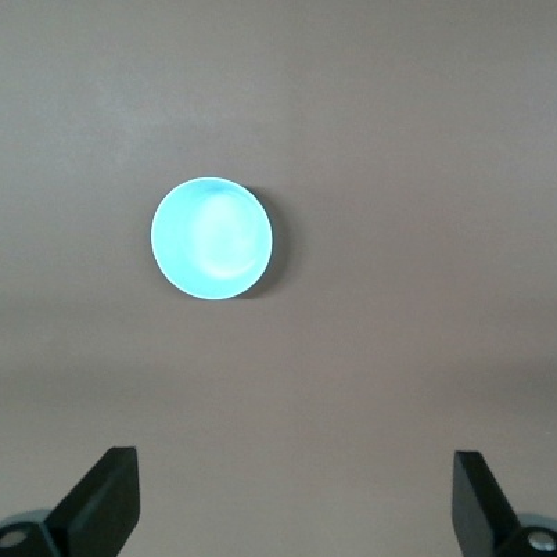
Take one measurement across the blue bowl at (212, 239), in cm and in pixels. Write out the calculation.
True span ≈ 12.0 cm
Edges: (211, 178), (211, 299)
Apparent span = 299 - 178 = 121 px
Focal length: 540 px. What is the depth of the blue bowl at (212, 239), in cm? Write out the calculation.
Depth = focal length × true span / apparent span = 540 × 12.0 / 121 = 53.6 cm
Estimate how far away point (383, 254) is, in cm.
55.2
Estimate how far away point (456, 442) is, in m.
0.570
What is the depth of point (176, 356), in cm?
58.3
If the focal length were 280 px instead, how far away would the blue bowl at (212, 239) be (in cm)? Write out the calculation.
Depth = focal length × true span / apparent span = 280 × 12.0 / 121 = 27.8 cm
